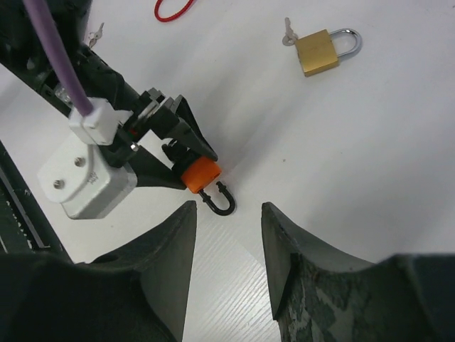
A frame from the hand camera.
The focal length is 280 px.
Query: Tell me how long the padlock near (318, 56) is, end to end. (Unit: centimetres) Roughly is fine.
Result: 8
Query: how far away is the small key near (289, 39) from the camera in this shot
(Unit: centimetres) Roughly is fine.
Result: 36
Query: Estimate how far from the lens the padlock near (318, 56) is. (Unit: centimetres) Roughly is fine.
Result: 32
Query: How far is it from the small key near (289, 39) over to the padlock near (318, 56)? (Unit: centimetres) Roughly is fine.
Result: 6
